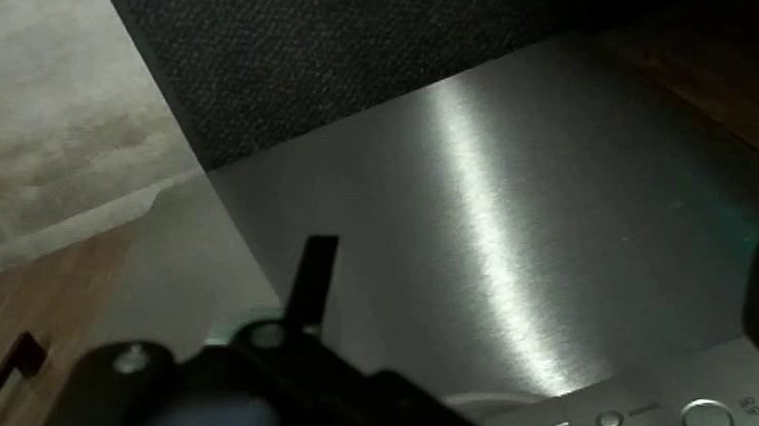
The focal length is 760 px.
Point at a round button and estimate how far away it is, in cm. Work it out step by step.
Position in the image: (704, 417)
Edge pixels: (681, 415), (731, 415)
Size in the image = 731 − 681 = 50 px
Physical size ≈ 2.2 cm
Distance from the camera = focal length × physical size ÷ size in the image = 760 × 2.2 ÷ 50 = 33.4 cm
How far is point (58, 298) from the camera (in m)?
0.86
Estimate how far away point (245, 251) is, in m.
0.73
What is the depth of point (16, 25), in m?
0.99
